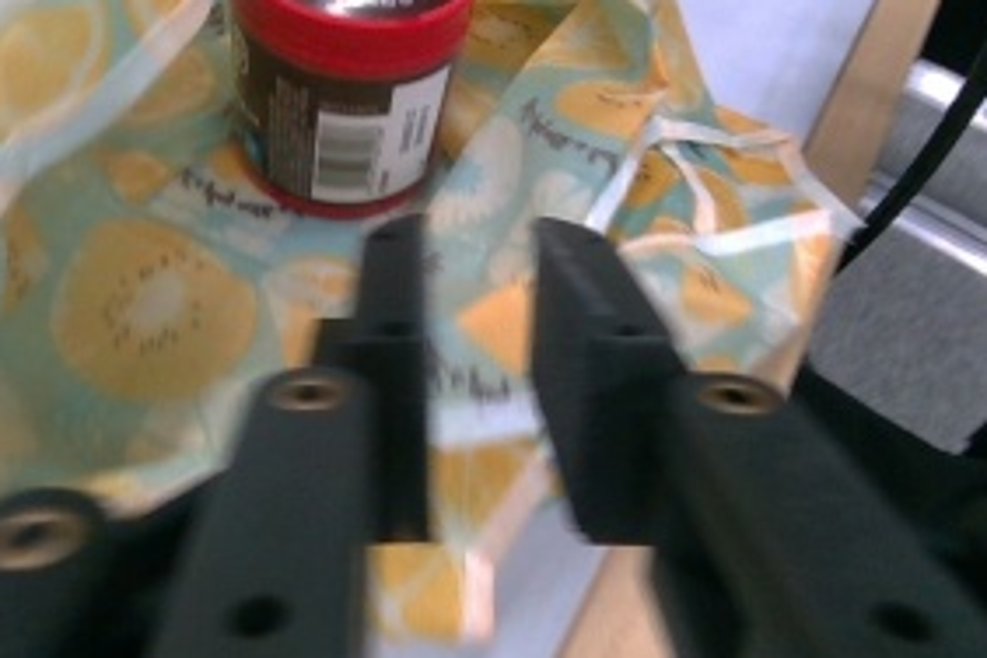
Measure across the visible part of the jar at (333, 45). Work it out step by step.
True size ≈ 5.8 cm
Endpoints: (231, 16), (449, 78)
Size in the image = √((449 − 231)² + (78 − 16)²) = 227 px
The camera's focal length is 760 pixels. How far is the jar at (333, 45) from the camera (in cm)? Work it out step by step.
Depth = focal length × true size / size in the image = 760 × 5.8 / 227 = 19.4 cm
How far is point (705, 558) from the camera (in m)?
0.07
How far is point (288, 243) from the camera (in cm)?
22.6
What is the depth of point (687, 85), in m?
0.26
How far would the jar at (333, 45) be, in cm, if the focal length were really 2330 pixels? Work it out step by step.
Depth = focal length × true size / size in the image = 2330 × 5.8 / 227 = 59.5 cm
